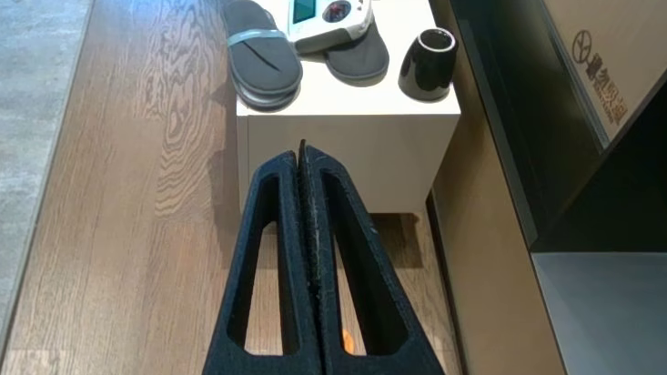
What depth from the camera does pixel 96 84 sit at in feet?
5.051

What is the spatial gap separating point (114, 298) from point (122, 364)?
0.488 feet

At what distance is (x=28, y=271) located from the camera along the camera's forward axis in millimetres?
1188

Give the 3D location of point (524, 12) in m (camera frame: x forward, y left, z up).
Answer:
(0.951, -0.290, 0.272)

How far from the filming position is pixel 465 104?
1181mm

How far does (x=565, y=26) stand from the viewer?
851mm

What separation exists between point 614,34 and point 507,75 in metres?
0.263

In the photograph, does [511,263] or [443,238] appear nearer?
[511,263]

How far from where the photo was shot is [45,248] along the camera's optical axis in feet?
4.029

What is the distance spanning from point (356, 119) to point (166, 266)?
0.538 meters

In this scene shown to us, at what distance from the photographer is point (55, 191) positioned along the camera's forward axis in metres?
1.316

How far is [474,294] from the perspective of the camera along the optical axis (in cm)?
113.2

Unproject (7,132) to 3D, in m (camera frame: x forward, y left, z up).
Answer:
(1.407, 0.846, 0.145)

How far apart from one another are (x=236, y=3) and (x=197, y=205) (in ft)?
1.561

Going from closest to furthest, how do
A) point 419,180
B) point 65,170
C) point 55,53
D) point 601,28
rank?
point 601,28
point 419,180
point 65,170
point 55,53

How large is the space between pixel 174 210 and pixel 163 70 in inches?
19.18

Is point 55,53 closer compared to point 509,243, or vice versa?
point 509,243

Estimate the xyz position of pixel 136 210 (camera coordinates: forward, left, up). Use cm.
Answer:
(131.2, 46.4, -5.2)

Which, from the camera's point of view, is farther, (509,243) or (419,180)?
(419,180)

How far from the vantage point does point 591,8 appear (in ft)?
2.608

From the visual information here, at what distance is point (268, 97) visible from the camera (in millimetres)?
983

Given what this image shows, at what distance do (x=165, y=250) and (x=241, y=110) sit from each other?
0.439m

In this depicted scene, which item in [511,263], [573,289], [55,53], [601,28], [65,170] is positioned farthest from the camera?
[55,53]
